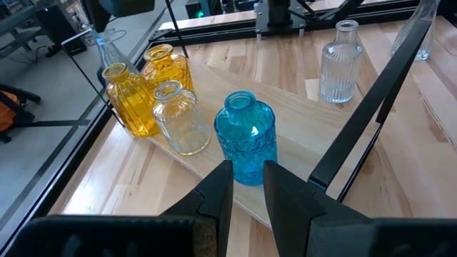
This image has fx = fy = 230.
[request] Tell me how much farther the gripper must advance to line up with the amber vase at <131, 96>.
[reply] Around 0.227 m forward.
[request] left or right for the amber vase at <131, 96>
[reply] That's left.
